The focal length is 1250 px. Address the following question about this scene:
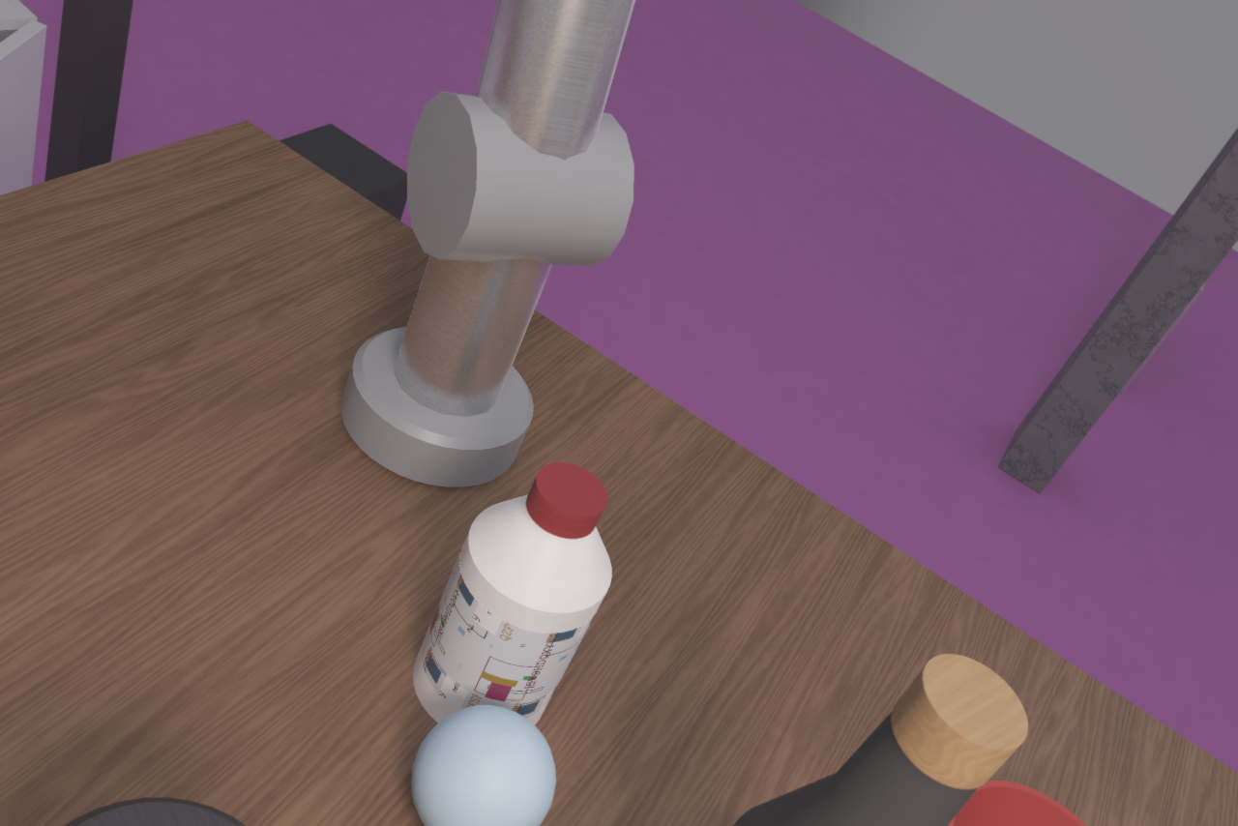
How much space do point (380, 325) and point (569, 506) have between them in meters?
0.298

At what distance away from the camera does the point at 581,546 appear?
496 millimetres

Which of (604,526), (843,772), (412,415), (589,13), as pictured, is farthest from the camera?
(604,526)

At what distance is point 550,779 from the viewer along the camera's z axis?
0.484 meters

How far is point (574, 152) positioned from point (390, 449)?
7.14 inches

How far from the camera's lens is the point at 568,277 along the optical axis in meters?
2.661

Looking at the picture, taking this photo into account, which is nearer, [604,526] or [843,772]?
[843,772]

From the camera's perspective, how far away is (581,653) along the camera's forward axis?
60.1 cm

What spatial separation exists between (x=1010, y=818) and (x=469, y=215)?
34.9 cm

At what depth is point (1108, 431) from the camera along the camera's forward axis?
3.025 m

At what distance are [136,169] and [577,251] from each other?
33.9 cm

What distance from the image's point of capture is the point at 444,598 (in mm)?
526

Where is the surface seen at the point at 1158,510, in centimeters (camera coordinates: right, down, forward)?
(121.8, 22.0, 282.0)

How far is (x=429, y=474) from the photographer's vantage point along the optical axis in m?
0.642

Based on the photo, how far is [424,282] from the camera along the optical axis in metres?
0.620

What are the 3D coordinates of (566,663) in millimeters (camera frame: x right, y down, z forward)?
(-22, 106, 529)

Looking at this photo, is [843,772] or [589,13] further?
[589,13]
